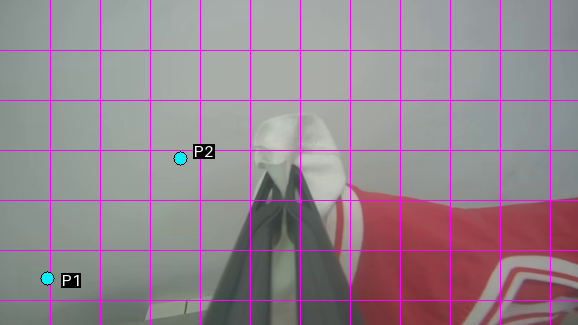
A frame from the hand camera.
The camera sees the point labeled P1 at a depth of 490 mm.
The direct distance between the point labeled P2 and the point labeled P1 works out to 408 mm.
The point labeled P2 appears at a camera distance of 445 mm.
